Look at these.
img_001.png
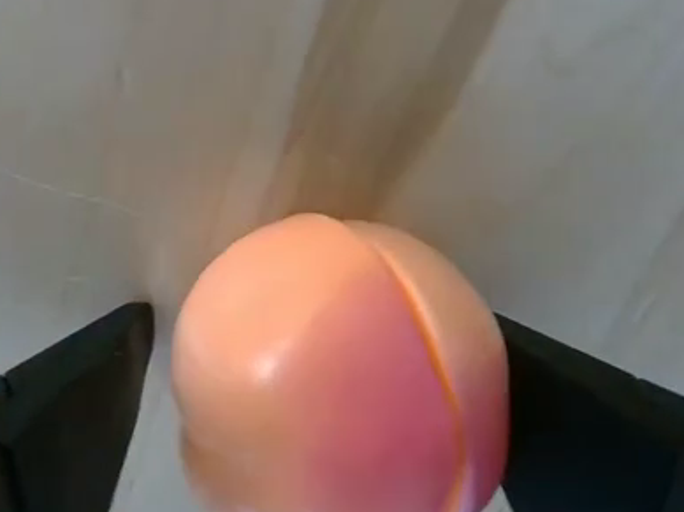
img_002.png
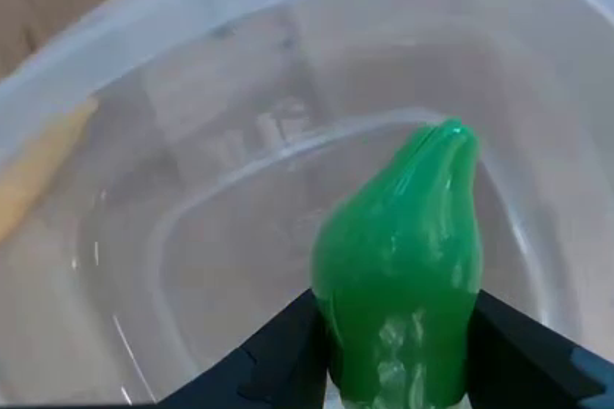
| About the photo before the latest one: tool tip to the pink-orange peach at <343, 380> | 3.7 centimeters |
